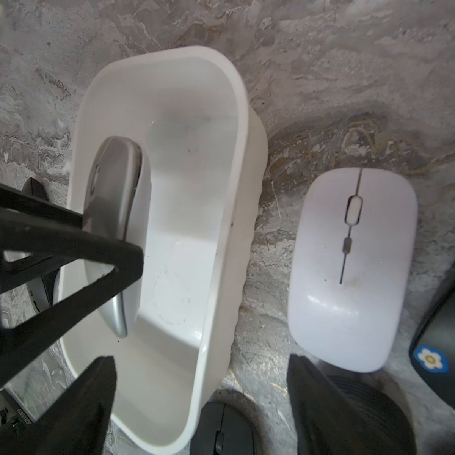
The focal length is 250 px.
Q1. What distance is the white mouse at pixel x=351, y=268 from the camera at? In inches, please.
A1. Approximately 5.4 inches.

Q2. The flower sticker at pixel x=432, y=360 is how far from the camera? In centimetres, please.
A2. Approximately 12.6 centimetres.

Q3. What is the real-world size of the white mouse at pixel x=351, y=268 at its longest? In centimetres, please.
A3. Approximately 11.1 centimetres.

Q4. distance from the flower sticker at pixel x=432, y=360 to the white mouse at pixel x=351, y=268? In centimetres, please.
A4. Approximately 5.3 centimetres.

